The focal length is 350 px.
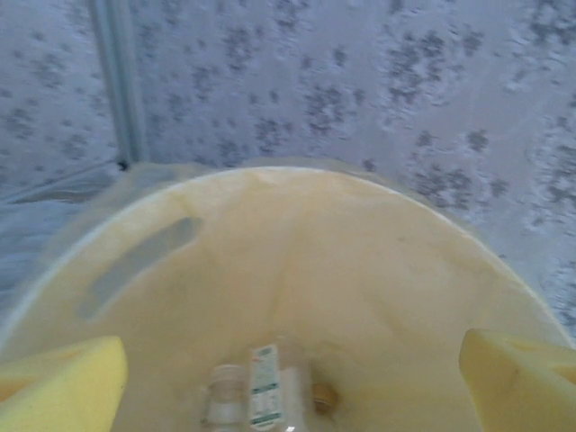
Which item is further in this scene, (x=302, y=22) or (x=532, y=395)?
(x=302, y=22)

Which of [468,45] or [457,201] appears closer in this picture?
[468,45]

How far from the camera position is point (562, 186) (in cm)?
19.3

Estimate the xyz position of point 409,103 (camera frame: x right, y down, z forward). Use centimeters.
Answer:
(8.1, -7.7, 23.7)

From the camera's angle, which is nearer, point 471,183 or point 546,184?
point 546,184

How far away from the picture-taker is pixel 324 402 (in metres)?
0.372

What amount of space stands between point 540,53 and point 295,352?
309mm

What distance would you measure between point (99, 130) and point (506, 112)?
1.925 ft

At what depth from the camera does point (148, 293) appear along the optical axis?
217mm

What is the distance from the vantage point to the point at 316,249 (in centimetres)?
26.2

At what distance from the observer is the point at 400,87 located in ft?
0.778

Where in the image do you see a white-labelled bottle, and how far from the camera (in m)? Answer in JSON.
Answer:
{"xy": [264, 388], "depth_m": 0.331}

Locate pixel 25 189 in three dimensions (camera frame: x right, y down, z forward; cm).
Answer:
(-41.1, -4.2, 54.2)

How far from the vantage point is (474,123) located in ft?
0.697

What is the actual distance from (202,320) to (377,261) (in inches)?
5.70

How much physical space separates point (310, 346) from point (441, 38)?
28.0 cm

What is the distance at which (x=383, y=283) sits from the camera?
261 mm

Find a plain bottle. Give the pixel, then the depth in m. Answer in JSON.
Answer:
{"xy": [226, 400], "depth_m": 0.366}

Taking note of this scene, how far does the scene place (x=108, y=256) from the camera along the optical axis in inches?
6.75
